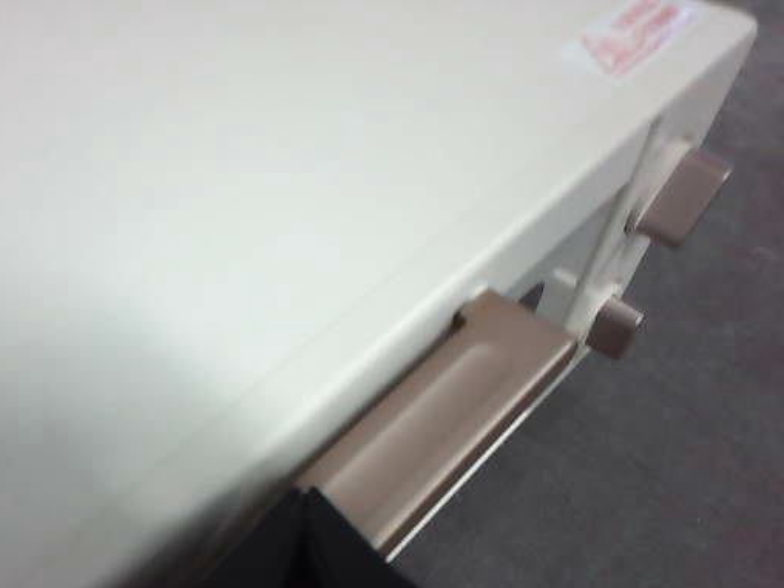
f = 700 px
Operator: TCP to the handle at [445, 419], side/vertical/depth components?
Robot: To get to the handle at [445, 419]: 32 mm to the right, 5 mm up and 41 mm forward.
